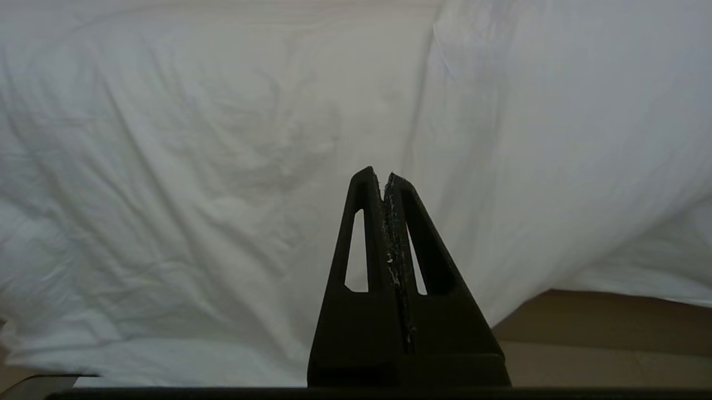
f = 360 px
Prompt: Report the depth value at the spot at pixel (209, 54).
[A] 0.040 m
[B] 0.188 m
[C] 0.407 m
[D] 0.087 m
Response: [C] 0.407 m

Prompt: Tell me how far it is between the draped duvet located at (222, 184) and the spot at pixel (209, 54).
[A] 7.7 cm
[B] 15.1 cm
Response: [B] 15.1 cm

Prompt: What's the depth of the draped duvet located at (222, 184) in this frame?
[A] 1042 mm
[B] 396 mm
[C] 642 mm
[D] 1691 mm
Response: [B] 396 mm

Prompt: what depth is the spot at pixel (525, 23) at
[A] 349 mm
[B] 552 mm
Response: [A] 349 mm

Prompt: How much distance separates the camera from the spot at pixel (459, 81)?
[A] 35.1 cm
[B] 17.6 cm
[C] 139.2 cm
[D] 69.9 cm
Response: [A] 35.1 cm

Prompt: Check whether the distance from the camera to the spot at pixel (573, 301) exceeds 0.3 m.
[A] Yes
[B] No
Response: [A] Yes

